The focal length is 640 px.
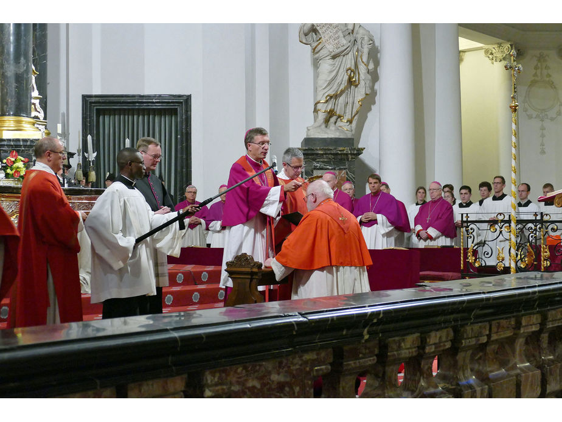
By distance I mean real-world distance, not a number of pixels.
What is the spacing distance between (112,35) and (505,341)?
1146 cm

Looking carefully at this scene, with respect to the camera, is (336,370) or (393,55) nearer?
(336,370)

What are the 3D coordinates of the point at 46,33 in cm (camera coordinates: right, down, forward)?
(-391, -296, 1074)

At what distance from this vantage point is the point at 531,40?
1811 cm

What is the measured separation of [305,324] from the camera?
1862mm

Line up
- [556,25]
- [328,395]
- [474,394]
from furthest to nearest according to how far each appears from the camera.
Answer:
[556,25], [474,394], [328,395]

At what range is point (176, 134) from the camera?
12742 mm

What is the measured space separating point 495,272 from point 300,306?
28.2ft

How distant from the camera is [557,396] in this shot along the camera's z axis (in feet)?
9.35

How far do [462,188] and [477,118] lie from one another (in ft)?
25.2

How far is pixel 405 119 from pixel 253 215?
781 cm

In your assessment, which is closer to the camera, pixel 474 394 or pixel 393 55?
pixel 474 394

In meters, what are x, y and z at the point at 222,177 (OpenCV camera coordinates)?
(-1.13, -0.65, 12.55)

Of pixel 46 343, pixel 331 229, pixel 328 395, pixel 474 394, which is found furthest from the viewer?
pixel 331 229

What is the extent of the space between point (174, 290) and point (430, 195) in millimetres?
5844

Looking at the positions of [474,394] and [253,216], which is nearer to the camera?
[474,394]

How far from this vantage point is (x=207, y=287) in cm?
664

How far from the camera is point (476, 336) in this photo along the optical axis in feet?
8.07

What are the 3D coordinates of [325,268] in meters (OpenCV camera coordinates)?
(0.34, 0.44, 4.86)

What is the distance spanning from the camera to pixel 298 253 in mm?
4801

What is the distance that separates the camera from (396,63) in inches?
501

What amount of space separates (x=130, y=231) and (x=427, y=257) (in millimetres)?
6149

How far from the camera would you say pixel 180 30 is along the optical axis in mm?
12633
